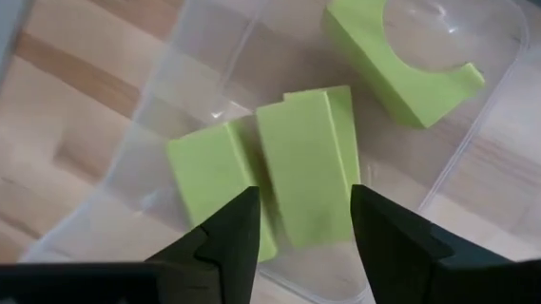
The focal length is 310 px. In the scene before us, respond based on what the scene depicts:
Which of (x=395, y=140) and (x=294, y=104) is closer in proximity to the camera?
(x=294, y=104)

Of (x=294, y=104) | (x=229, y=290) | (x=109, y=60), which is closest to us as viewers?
(x=229, y=290)

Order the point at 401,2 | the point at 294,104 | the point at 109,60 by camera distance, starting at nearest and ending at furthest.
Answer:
the point at 294,104
the point at 401,2
the point at 109,60

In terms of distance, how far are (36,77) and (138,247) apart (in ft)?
0.35

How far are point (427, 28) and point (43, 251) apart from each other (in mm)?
242

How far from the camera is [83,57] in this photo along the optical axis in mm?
163

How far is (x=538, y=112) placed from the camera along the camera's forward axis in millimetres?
143

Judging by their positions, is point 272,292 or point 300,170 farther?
point 272,292

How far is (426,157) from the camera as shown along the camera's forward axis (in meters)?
0.15

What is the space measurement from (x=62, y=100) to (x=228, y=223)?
14.6cm

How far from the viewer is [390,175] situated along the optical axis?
15.6 cm

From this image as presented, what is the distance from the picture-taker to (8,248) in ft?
0.61

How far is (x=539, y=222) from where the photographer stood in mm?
152

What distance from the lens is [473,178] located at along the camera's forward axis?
5.99 inches

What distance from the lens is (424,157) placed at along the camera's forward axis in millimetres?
153

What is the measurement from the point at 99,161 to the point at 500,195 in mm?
213

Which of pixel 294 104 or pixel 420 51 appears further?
pixel 420 51

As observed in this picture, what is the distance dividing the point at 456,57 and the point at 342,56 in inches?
2.15

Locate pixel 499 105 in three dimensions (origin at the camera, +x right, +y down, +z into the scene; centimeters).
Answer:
(11.2, -2.2, 14.5)

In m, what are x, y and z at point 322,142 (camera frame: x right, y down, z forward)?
(0.021, -0.004, 0.122)

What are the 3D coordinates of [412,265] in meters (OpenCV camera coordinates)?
(0.030, 0.024, 0.065)

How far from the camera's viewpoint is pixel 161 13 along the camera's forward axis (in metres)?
0.15

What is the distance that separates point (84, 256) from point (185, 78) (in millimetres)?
120
